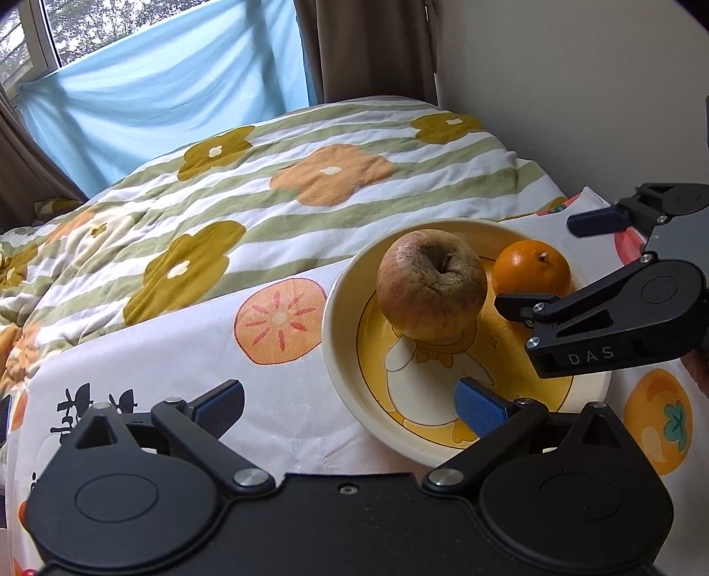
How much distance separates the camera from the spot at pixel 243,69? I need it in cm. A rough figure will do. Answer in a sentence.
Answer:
The distance between the lens and the spot at pixel 243,69 is 106 centimetres.
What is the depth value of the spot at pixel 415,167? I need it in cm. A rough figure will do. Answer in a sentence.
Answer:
The camera depth at the spot at pixel 415,167 is 71 centimetres.
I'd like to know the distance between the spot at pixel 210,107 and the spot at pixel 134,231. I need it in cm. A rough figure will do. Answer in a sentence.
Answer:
The spot at pixel 210,107 and the spot at pixel 134,231 sit about 75 centimetres from each other.
